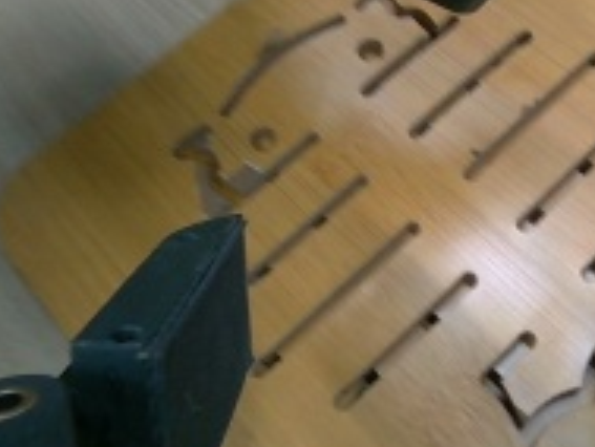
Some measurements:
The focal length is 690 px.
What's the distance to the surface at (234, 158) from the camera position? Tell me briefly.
I'd estimate 15.6 centimetres.
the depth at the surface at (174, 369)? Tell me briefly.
Around 7.0 centimetres.
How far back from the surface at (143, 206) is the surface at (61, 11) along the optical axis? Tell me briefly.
4.0 centimetres behind.
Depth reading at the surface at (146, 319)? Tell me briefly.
Its depth is about 7.1 centimetres.
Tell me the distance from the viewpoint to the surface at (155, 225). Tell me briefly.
Maybe 15.5 centimetres.
